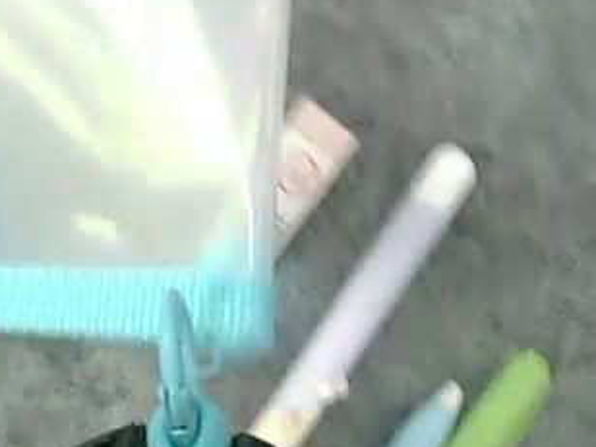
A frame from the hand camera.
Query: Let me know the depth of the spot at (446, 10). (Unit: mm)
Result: 226 mm.
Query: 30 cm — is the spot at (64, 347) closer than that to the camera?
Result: Yep.
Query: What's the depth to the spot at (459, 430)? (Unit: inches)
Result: 8.9 in.
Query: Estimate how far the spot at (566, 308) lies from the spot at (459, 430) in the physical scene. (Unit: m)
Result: 0.043 m.
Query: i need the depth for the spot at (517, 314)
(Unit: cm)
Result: 23.2 cm.
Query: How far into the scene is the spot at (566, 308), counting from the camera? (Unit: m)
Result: 0.233 m.
